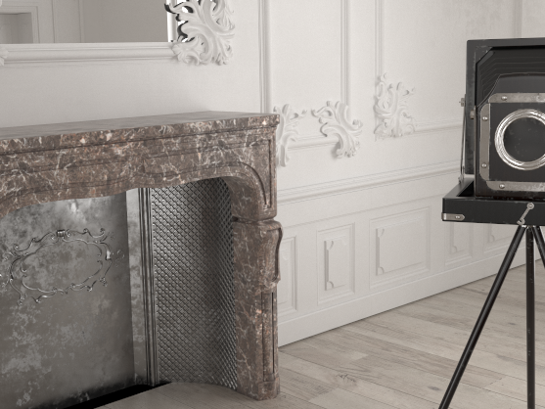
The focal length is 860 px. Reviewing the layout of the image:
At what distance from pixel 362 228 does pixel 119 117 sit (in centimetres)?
174

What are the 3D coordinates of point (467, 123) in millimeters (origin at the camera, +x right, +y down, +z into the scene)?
(716, -298, 3230)

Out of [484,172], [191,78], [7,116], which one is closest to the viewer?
[484,172]

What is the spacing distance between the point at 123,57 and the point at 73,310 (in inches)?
43.6

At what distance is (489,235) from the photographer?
5.78 m

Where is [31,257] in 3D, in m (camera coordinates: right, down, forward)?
(-1.00, 0.22, 3.54)

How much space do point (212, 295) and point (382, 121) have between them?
61.2 inches

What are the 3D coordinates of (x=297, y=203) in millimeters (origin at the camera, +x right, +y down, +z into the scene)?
(129, -8, 4436)

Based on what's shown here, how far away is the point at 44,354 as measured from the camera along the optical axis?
11.9ft

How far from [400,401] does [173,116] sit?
5.13 ft

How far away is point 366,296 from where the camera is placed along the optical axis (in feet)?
16.1

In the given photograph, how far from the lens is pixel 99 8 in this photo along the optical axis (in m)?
3.52

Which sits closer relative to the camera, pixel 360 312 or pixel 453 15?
pixel 360 312

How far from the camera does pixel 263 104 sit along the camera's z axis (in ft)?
13.8

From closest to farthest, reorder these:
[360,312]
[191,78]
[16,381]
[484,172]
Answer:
[484,172] → [16,381] → [191,78] → [360,312]

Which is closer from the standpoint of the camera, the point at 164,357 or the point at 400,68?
the point at 164,357

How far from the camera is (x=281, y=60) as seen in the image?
14.0ft

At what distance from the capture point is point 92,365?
3809 mm

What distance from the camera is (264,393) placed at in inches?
149

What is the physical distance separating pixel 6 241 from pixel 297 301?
1.66 metres

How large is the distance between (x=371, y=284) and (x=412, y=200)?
0.57 meters

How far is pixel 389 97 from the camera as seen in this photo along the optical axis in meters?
4.87

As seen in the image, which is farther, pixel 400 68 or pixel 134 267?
pixel 400 68
